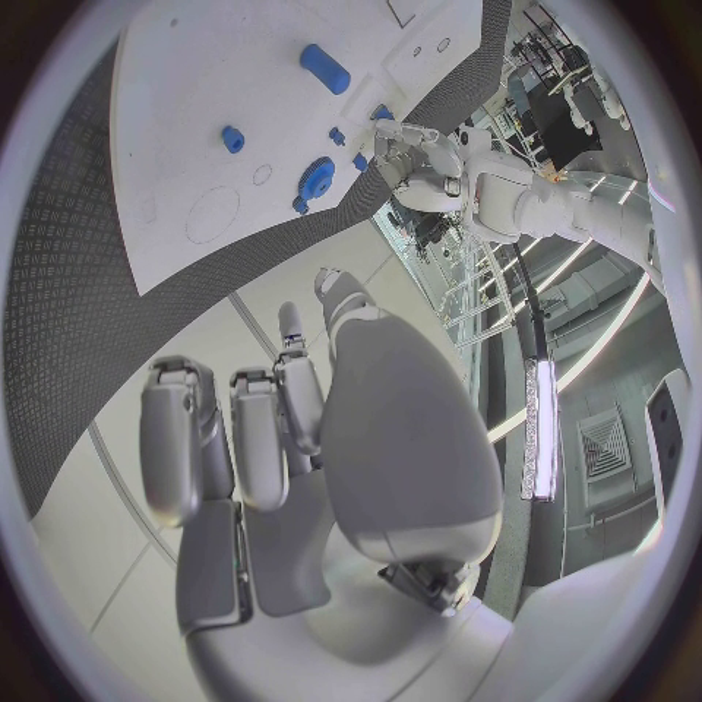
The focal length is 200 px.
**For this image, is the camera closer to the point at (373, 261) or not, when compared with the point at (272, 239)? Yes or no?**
no

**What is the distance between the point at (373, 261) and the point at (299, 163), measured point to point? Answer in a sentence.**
I'd say 1124 mm.

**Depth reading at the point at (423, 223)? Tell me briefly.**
Somewhere near 1719 mm.

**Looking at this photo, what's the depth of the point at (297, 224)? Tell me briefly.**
Approximately 350 mm.

